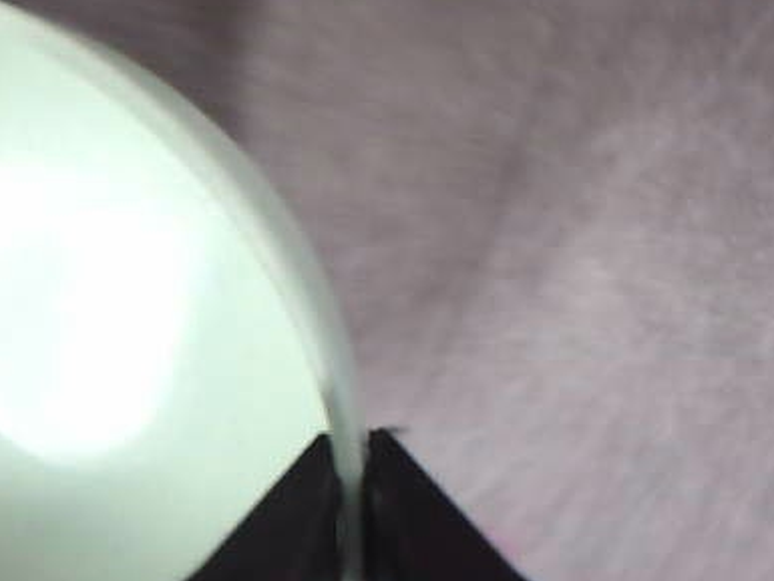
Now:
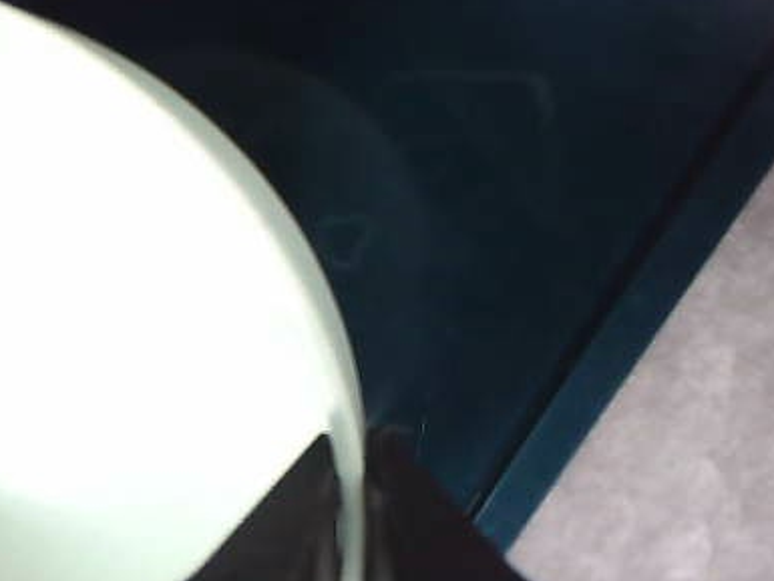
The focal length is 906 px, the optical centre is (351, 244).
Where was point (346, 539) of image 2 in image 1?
moved
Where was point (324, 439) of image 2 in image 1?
on the gripper
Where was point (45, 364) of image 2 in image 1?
out of view
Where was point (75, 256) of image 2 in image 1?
out of view
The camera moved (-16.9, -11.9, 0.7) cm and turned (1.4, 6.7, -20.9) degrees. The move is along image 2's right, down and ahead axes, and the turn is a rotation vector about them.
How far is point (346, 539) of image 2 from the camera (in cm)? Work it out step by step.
Same point in image 1: it moved, so can't triangulate
Estimated depth ≈ 10.9 cm
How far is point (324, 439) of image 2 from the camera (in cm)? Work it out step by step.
Same point in image 1: it moves with the camera, so can't triangulate
Estimated depth ≈ 12.1 cm
